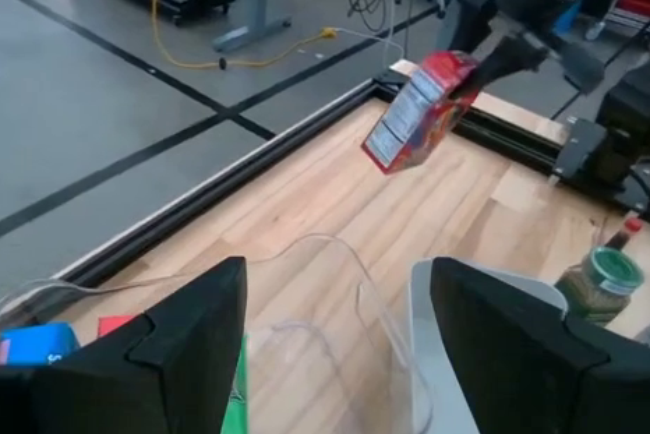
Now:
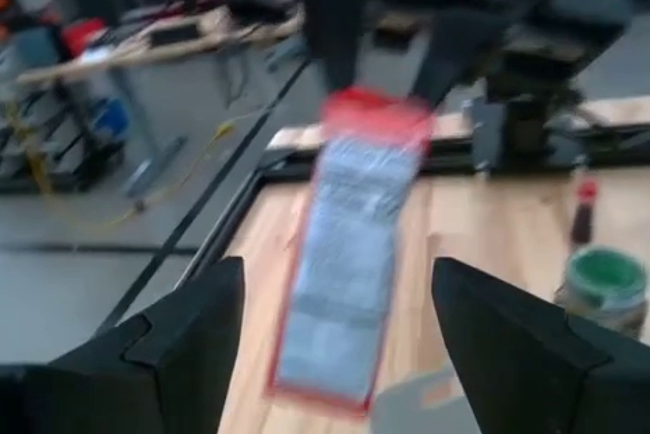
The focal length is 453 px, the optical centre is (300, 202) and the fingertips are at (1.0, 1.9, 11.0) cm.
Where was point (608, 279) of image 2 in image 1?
[616, 270]
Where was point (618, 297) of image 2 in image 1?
[615, 283]
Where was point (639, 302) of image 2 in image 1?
[626, 295]
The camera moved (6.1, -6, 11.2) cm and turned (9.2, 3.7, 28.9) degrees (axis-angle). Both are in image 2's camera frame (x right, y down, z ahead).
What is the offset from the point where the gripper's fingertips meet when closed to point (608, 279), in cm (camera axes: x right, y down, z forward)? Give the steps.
In image 1: (616, 270)
Lens distortion: small
Corrected for the turn = (616, 270) rotated by (-9.2, -3.7, -28.9) degrees = (589, 187)
Disparity in y = 187 - 279 = -92 px
Pixels from centre = 187 - 202 = -15 px
Depth = (focal length × move down - pixels from centre × move ahead) / disparity = (453 × (-6) - (-15) × 11.2) / (-92) = (-2718 - (-168)) / (-92) = -2550 / (-92) = 27.7 cm
Right of the camera ≈ 19.1 cm
Down from the camera ≈ 4.8 cm
Offset = (right, down, depth) - fingertips = (19.1, 4.8, 27.7) - (1.0, 1.9, 11.0) = (18.1, 2.9, 16.7) cm
Would closing now pinch that exact spot? no
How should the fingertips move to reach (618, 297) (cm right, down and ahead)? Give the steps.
In image 1: (615, 283)
Lens distortion: small
Corrected for the turn = (615, 283) rotated by (-9.2, -3.7, -28.9) degrees = (595, 199)
Disparity in y = 199 - 297 = -98 px
Pixels from centre = 199 - 202 = -3 px
Depth = (focal length × move down - pixels from centre × move ahead) / disparity = (453 × (-6) - (-3) × 11.2) / (-98) = (-2718 - (-33.6)) / (-98) = -2684.4 / (-98) = 27.4 cm
Right of the camera ≈ 19.5 cm
Down from the camera ≈ 5.9 cm
Offset = (right, down, depth) - fingertips = (19.5, 5.9, 27.4) - (1.0, 1.9, 11.0) = (18.5, 4.0, 16.4) cm
Would closing now pinch that exact spot? no
